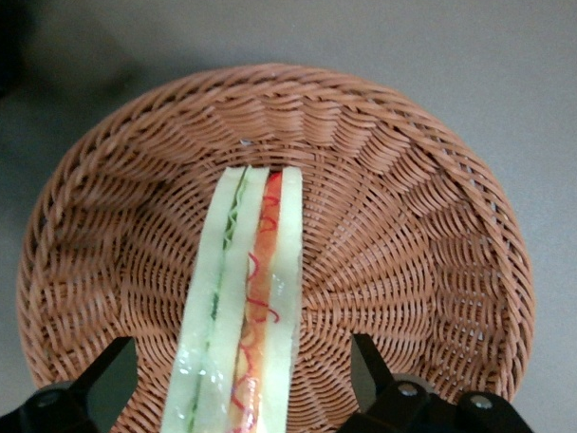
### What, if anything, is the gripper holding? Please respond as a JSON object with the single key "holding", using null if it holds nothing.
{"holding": null}

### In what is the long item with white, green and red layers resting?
The layered item is resting in a round, brown wicker basket.

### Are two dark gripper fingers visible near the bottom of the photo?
Yes, two dark gripper fingers are visible near the bottom of the photo.

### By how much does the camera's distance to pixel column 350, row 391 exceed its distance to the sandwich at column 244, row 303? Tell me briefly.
Roughly 0.093 metres.

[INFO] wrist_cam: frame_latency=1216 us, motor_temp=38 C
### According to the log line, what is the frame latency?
1216 us

